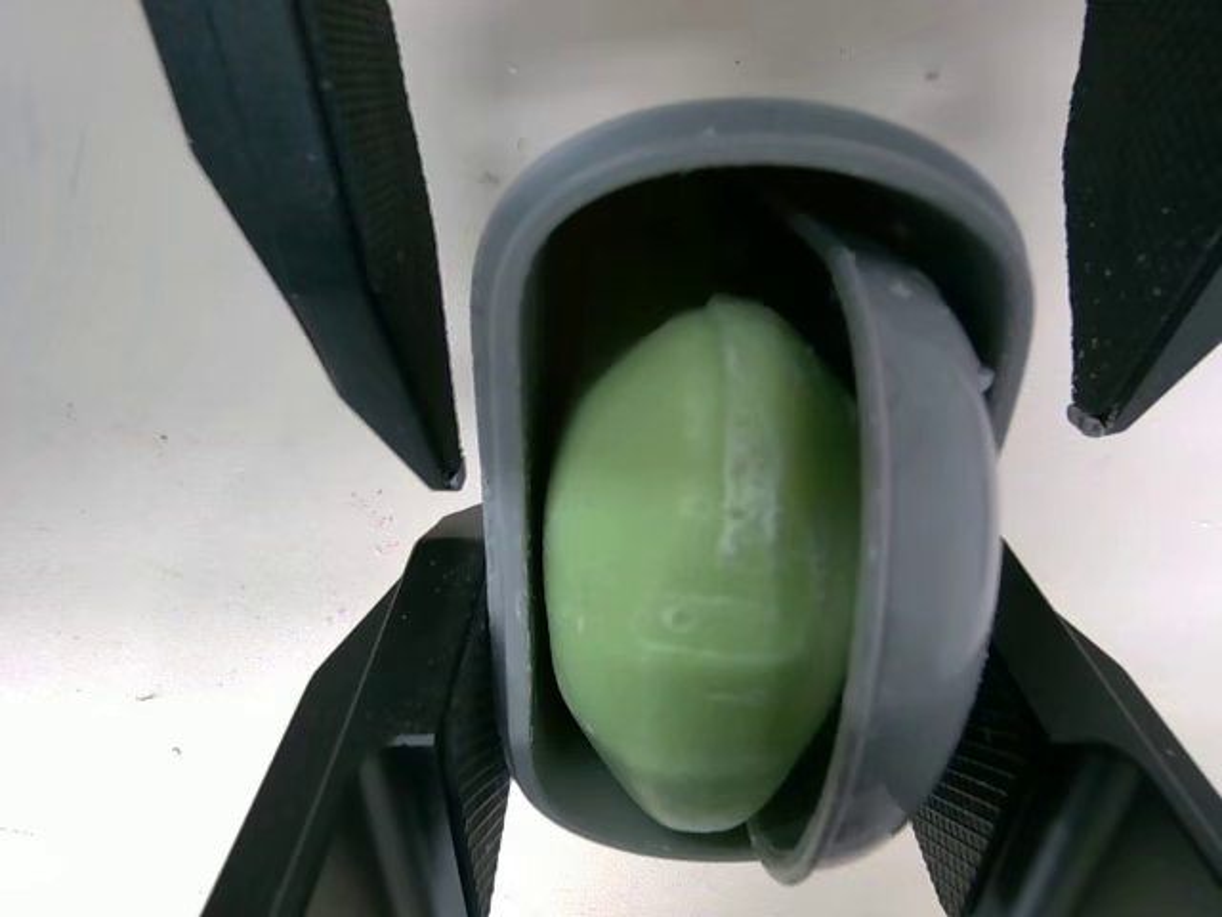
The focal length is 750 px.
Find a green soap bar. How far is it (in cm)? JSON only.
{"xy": [701, 526], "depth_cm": 5.4}
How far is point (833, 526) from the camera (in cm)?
5.5
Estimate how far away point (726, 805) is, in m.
0.061
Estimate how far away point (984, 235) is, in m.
0.076
